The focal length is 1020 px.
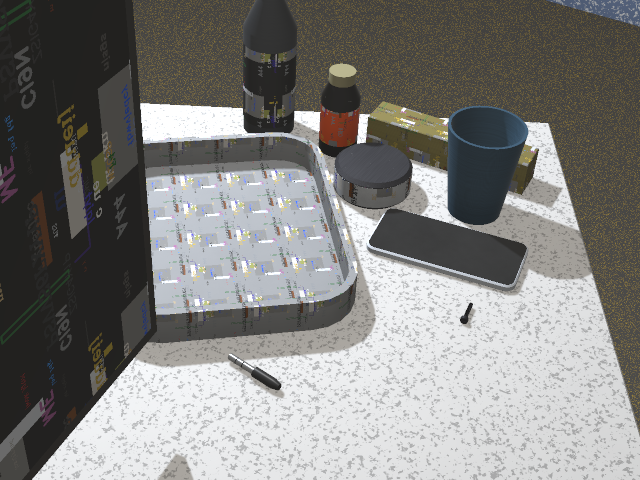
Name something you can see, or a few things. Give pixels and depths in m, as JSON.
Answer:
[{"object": "plug", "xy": [256, 373], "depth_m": 0.890}, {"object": "bottle", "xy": [339, 111], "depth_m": 1.131}]

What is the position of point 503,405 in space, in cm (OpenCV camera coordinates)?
(15.9, 14.4, 88.6)

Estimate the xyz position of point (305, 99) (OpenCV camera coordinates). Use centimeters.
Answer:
(-4.1, -39.4, 286.4)

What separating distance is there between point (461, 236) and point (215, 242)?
0.830ft

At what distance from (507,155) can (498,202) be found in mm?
67

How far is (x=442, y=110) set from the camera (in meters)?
2.852

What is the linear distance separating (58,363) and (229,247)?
1.158 ft

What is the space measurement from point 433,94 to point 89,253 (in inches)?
91.19

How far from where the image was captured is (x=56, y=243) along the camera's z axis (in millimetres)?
650

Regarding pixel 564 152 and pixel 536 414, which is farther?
pixel 564 152

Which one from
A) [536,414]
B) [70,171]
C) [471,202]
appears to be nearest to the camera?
[70,171]

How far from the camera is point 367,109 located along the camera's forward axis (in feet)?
9.310

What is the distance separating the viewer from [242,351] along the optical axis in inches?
36.29

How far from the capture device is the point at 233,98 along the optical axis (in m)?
2.850

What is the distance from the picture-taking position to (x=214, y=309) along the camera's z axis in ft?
2.992

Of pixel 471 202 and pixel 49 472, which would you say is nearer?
pixel 49 472

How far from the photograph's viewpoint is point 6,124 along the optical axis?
565 millimetres

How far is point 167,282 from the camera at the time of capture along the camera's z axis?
0.985 metres
